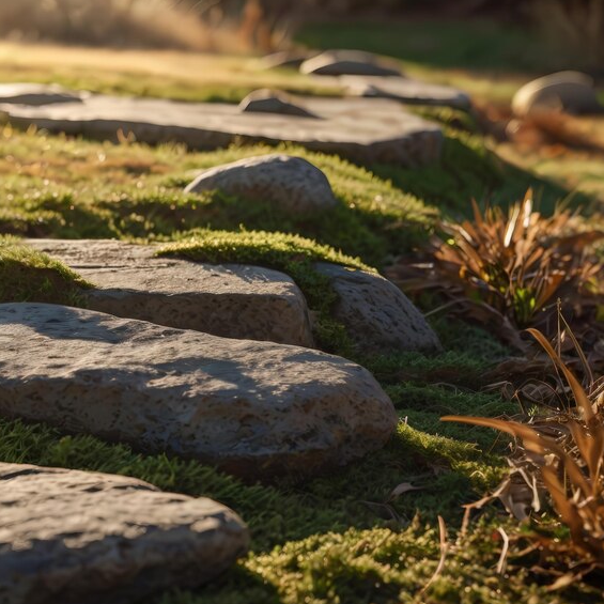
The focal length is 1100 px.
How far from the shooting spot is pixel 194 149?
7.66 metres

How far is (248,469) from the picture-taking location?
10.8ft

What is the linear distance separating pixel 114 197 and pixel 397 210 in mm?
1626

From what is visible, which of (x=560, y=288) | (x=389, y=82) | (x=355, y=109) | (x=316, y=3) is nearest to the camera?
(x=560, y=288)

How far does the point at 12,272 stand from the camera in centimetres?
442

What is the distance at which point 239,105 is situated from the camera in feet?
29.9

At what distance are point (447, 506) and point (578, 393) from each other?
53 centimetres

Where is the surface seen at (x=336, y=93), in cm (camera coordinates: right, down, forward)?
(34, -206, 1082)

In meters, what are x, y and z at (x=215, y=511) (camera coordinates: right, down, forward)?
(-0.22, 0.52, 2.75)

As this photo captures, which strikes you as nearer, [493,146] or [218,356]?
[218,356]

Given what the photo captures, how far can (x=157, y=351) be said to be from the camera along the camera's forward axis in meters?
3.57

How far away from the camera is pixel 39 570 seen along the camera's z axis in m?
2.49

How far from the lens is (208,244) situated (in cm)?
483

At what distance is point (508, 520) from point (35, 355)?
1.57 m

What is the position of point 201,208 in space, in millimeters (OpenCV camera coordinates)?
(-520, -481, 5679)

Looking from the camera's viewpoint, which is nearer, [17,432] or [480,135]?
[17,432]

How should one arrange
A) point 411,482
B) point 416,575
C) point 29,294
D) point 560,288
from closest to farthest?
point 416,575
point 411,482
point 29,294
point 560,288

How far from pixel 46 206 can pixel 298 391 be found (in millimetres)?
2789

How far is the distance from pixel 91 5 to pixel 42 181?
1192 centimetres

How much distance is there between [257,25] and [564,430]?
1582cm

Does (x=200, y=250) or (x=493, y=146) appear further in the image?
(x=493, y=146)

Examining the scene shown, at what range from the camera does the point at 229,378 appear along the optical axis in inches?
133

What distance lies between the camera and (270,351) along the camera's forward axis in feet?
11.9
